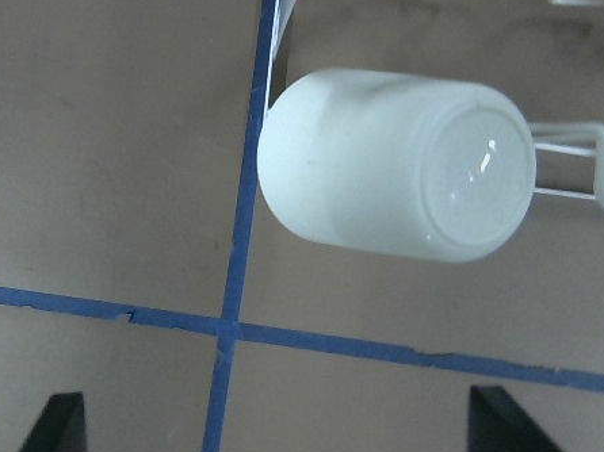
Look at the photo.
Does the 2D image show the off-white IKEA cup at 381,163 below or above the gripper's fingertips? The off-white IKEA cup at 381,163 appears above the gripper's fingertips in the 2D image.
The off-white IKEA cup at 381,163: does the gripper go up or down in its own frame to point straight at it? Move up.
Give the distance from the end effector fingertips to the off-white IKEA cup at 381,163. Around 0.082 m, I'd say.
